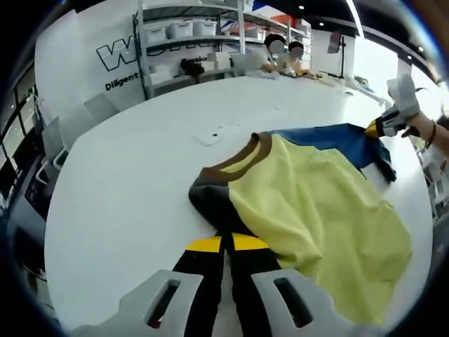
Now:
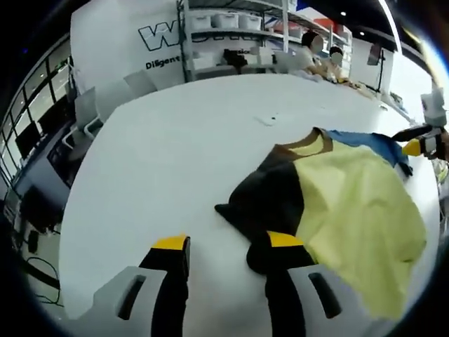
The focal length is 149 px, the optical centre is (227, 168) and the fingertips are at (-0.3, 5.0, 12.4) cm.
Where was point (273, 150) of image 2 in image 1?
[201, 175]
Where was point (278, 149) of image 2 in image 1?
[207, 173]
